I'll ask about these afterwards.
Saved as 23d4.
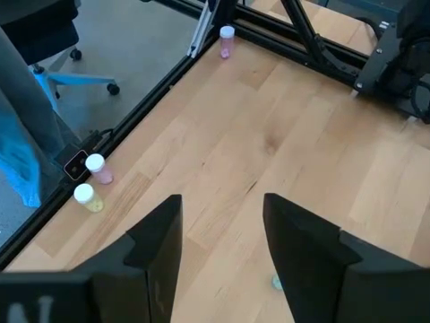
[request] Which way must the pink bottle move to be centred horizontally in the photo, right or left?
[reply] right
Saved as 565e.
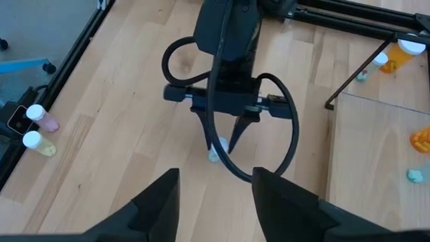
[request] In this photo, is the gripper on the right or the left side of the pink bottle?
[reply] right
